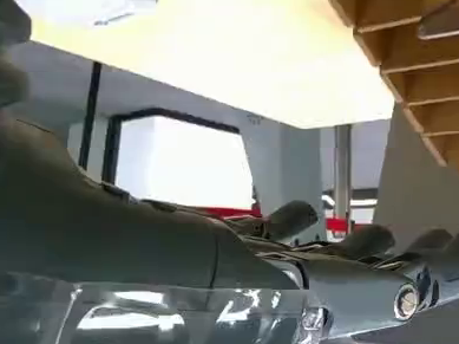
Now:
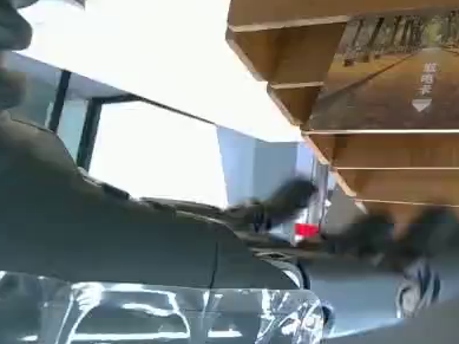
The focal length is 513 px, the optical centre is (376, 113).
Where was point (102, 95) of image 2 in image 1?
[123, 112]
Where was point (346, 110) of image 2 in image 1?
[446, 20]
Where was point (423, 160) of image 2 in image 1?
out of view
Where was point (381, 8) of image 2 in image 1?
out of view
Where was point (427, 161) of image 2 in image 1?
out of view
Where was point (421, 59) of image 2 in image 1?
out of view
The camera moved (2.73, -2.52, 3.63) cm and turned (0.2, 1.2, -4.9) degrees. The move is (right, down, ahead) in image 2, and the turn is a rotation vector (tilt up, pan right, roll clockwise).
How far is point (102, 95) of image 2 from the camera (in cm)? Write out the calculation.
Same point in image 1: (123, 112)
Lens distortion: small
Corrected for the turn = (123, 112) rotated by (-0.2, -1.2, 4.9) degrees = (110, 91)
Disparity in x = 110 − 102 = 8 px, too small to triangulate
Estimated depth ≈ 336.4 cm
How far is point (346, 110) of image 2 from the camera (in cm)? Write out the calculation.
Same point in image 1: (446, 20)
Lens distortion: small
Corrected for the turn = (446, 20) rotated by (-0.2, -1.2, 4.9) degrees = (443, 28)
Disparity in x = 443 − 346 = 97 px
Pixels from centre = 443 − 376 = 67 px
Depth = (focal length × move right − pixels from centre × move ahead) ÷ disparity = (513 × 2.73 − 67 × 3.63) ÷ 97 = (1400.49 − 243.21) ÷ 97 = 1157.28 ÷ 97 = 11.9 cm
